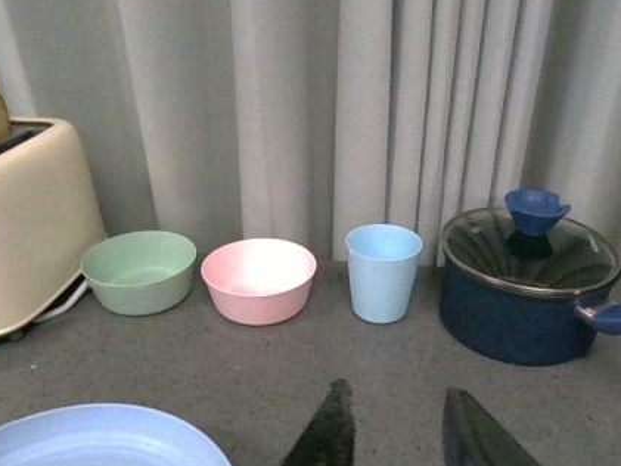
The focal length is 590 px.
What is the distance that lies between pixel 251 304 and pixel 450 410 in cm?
49.3

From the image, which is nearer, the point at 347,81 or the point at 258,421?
the point at 258,421

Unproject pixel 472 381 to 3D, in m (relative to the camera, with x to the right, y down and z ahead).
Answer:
(0.147, 0.134, 0.518)

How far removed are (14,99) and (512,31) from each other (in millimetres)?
540

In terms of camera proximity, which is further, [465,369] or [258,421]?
[465,369]

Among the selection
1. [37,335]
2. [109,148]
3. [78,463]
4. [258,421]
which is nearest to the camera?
[78,463]

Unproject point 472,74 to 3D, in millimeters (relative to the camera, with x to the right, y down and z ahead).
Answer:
(160, -155, 581)

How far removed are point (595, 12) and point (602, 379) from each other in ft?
1.147

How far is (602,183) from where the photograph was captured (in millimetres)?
628

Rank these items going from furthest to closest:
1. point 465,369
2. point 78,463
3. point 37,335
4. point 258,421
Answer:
point 37,335
point 465,369
point 258,421
point 78,463

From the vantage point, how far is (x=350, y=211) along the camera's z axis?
67.7 centimetres

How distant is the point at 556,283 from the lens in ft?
1.642

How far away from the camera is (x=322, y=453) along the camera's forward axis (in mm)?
77

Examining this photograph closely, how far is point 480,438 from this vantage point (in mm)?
80

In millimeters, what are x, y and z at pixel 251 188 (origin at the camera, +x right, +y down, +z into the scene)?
(-66, -50, 676)

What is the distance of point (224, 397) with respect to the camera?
1.648 feet

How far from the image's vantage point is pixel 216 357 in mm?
550

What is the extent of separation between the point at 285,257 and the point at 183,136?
0.584ft

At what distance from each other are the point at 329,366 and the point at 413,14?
33.9 cm

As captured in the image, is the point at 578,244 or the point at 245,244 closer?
the point at 578,244

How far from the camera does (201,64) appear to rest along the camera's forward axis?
65.5 cm

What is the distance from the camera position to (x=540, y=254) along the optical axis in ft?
1.793

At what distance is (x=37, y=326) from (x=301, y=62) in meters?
0.378
